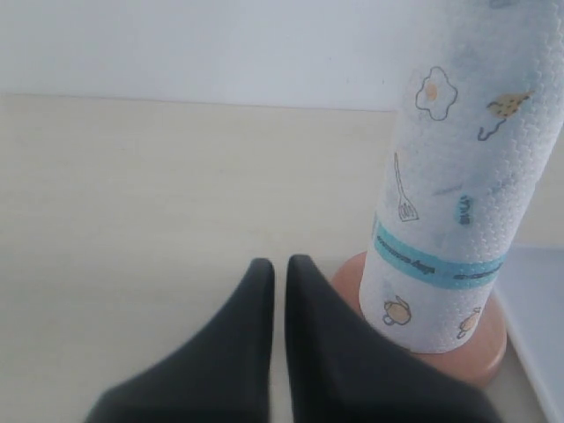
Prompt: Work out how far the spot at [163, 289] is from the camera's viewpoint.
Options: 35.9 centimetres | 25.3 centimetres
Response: 35.9 centimetres

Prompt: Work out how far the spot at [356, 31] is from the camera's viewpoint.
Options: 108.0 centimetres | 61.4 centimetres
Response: 61.4 centimetres

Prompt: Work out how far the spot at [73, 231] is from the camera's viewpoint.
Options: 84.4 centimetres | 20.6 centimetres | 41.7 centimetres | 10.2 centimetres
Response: 41.7 centimetres

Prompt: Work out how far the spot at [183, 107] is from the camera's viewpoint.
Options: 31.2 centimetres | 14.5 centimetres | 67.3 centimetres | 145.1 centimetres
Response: 67.3 centimetres

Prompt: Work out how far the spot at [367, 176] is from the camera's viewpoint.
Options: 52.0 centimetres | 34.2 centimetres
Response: 52.0 centimetres

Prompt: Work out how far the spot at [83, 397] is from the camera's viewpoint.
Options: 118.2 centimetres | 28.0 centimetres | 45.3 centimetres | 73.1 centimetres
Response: 28.0 centimetres

